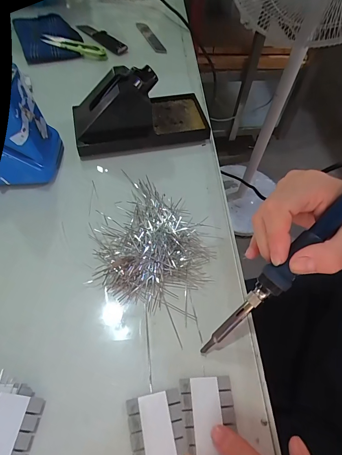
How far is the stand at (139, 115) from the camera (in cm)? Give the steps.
Edge pixels: (73, 117), (198, 101)
Physical size across the view ~ 14.8 cm
Apparent size = sqrt((198 - 73)**2 + (117 - 101)**2) = 126 px
Focal length ~ 290 px
Distance = focal length * physical size / apparent size = 290 * 14.8 / 126 = 34.1 cm
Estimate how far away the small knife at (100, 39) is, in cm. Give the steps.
Edge pixels: (80, 25), (123, 54)
Physical size across the view ~ 8.6 cm
Apparent size = sqrt((123 - 80)**2 + (54 - 25)**2) = 52 px
Distance = focal length * physical size / apparent size = 290 * 8.6 / 52 = 48.0 cm
